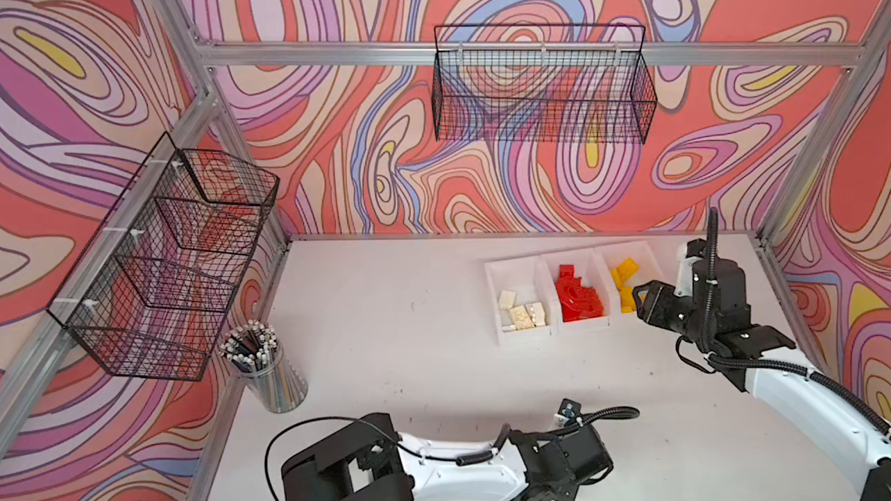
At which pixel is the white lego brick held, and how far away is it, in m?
(522, 319), 1.064 m
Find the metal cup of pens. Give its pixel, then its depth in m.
(252, 350), 0.852 m
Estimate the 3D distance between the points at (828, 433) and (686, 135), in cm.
75.0
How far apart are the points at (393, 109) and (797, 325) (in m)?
0.99
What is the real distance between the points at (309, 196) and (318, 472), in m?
0.85
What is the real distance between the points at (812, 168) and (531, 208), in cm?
62.8
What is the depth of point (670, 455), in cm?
90.3
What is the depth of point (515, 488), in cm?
57.7
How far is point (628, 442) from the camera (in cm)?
93.8
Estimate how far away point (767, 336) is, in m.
0.63
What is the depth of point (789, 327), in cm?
108.7
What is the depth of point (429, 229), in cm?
127.6
